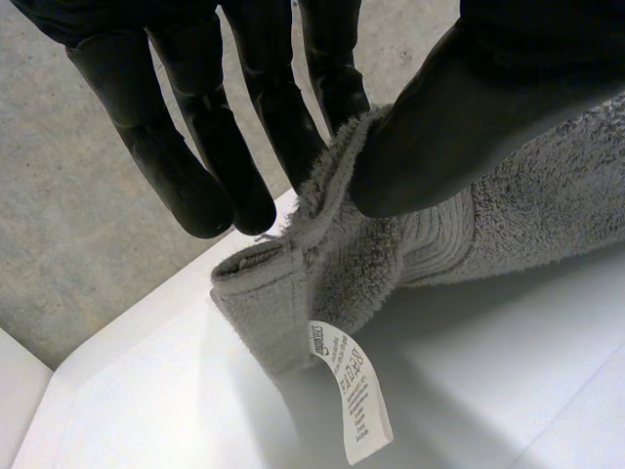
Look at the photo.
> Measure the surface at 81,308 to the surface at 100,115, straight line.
Approx. 11.2 inches.
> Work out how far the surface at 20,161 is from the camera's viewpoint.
Approx. 20.0 inches.
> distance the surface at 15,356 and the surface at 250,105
Approx. 19.1 inches.
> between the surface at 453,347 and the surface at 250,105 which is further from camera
The surface at 250,105.
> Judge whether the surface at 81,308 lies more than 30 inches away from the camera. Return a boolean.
False
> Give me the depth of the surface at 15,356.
Approx. 19.9 inches.
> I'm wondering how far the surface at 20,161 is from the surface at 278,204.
Approx. 14.1 inches.
